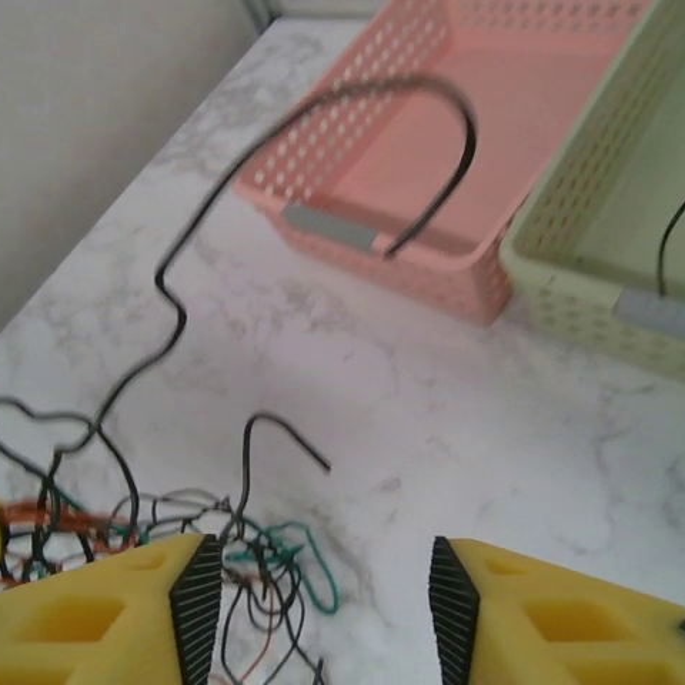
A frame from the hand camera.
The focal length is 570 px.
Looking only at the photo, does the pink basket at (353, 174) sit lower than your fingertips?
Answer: no
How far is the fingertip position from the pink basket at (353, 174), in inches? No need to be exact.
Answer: 17 inches
